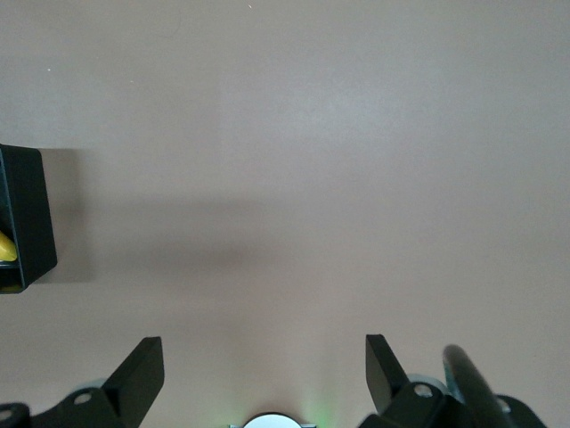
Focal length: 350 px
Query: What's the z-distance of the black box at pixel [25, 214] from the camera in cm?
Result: 55.7
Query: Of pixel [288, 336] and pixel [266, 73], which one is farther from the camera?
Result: pixel [288, 336]
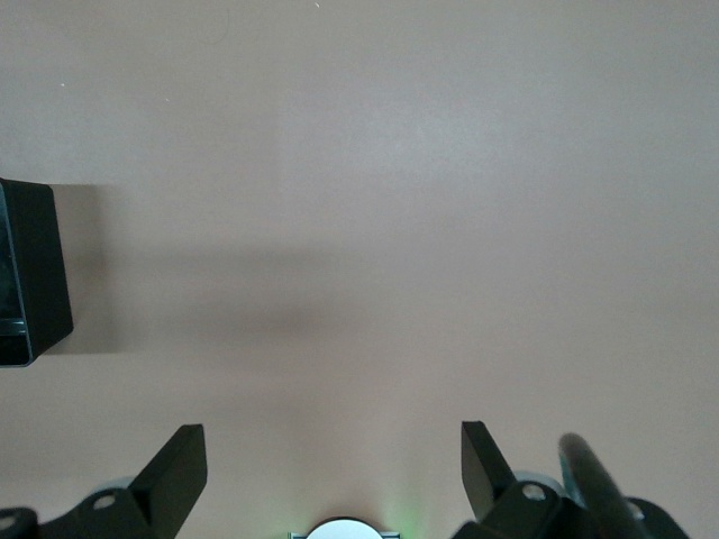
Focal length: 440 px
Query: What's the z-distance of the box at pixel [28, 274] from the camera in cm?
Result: 54.5
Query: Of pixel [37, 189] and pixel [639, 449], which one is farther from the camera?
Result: pixel [639, 449]
